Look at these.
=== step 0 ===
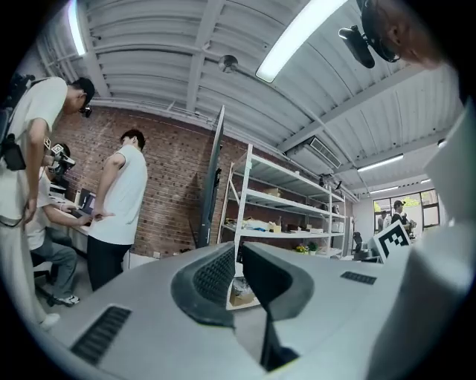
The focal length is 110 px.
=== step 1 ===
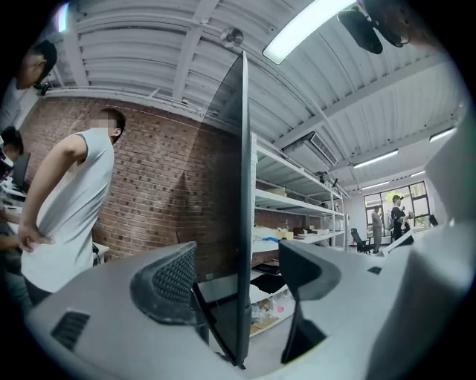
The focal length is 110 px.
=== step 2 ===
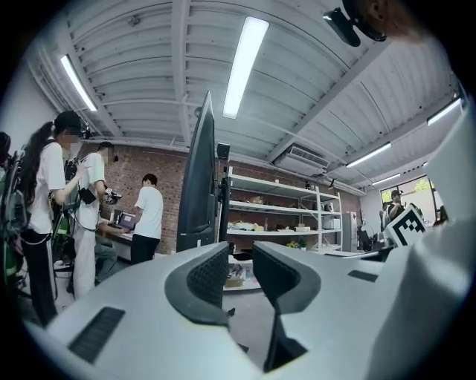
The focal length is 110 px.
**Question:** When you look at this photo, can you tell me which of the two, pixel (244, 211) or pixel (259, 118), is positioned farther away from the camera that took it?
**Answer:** pixel (244, 211)

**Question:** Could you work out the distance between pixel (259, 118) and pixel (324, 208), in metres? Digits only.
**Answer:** 2.58

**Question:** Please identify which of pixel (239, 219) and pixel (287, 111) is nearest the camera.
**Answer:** pixel (287, 111)

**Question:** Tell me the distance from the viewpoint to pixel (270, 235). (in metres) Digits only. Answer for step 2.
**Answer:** 2.27

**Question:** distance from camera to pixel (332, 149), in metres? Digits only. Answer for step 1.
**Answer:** 2.16

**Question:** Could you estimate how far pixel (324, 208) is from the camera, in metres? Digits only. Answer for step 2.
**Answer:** 2.42

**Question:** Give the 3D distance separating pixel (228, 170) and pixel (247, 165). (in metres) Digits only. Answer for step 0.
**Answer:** 0.68

